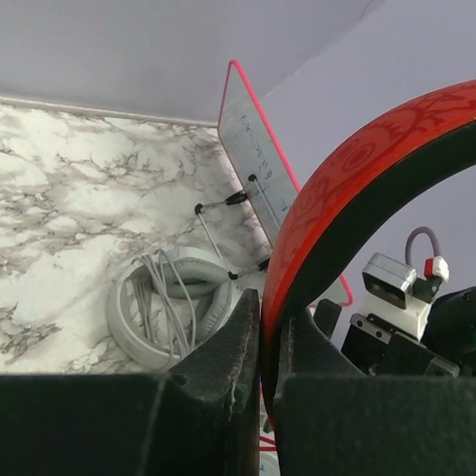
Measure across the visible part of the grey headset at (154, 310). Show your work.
Real size: about 18.7 cm
Edges: (116, 341), (221, 259)
Apparent size = sqrt((221 - 116)^2 + (341 - 259)^2) = 133 px
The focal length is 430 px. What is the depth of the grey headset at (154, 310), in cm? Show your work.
Distance from the camera = focal length * real size / apparent size = 430 * 18.7 / 133 = 60.5 cm
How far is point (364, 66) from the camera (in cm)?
89.0
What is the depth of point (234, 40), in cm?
75.3
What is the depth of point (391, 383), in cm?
3.3
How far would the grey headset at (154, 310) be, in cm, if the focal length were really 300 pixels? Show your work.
Distance from the camera = focal length * real size / apparent size = 300 * 18.7 / 133 = 42.2 cm
